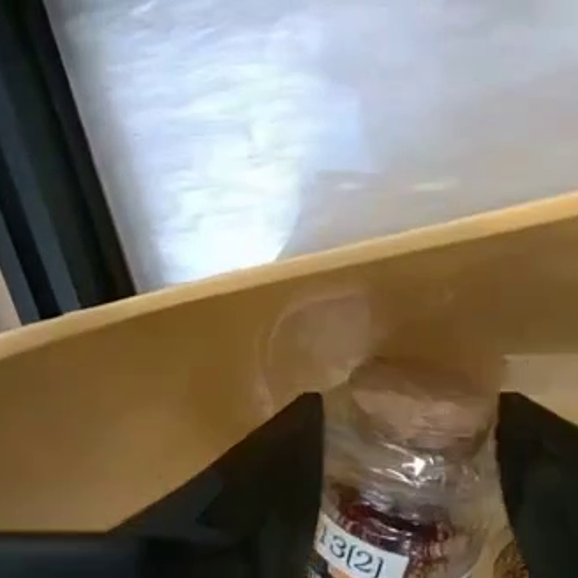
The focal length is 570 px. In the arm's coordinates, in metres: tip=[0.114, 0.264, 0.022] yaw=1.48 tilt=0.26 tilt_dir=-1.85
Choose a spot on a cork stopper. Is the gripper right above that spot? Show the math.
Cork stopper: pixel (423, 404)
Where the gripper would land: (415, 421)
Gap right in the image ≈ 0.001 m
Gap up in the image ≈ 0.006 m
Image right, in the arm's axes = (cos(yaw), sin(yaw)) = (cos(1.48), sin(1.48)) = (0.091, 0.996)
Image up, in the arm's axes = (-sin(yaw), cos(yaw)) = (-0.996, 0.091)
Move = gap right × image right + gap up × image up = 0.001 × (0.091, 0.996) + 0.006 × (-0.996, 0.091) = (-0.006, 0.002) m
Goal = tip + move = (0.114, 0.264) + (-0.006, 0.002) = (0.108, 0.266) m
Distance to move = √((-0.006)² + 0.002²) = 0.006 m
Lined up (within 0.02 m)? 0.006 < 0.02, so yes
